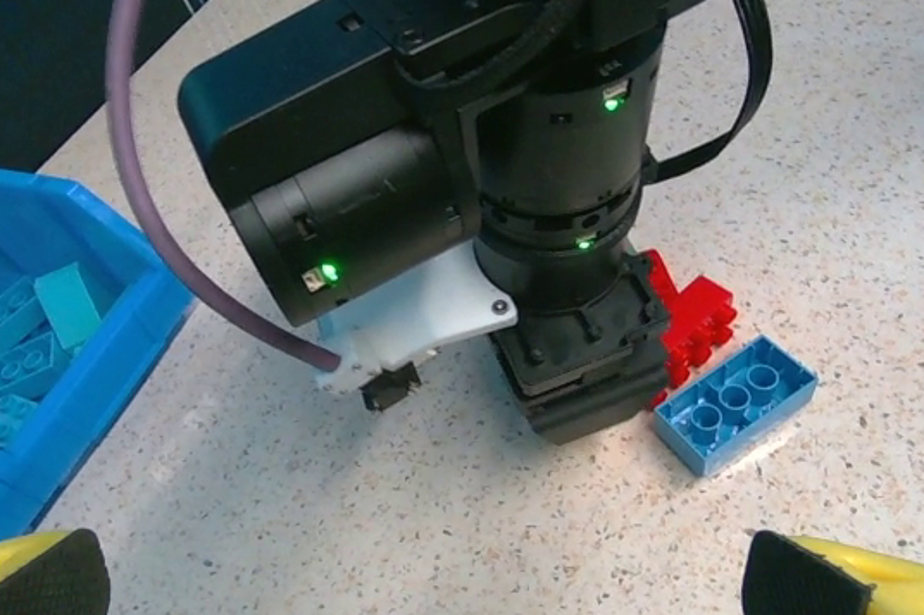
> With the photo rotated by two full turns, is the light blue lego near column 731, row 407 to the right or left of the blue brick near column 30, row 367?
Right
> If the blue brick near column 30, row 367 is struck on the side facing toward the light blue lego near column 731, row 407, which way does it get knocked from the camera's view, right or left?
Left
> If both were the same real size, which would look bigger in the photo: the blue brick near column 30, row 367 or the light blue lego near column 731, row 407?
The light blue lego
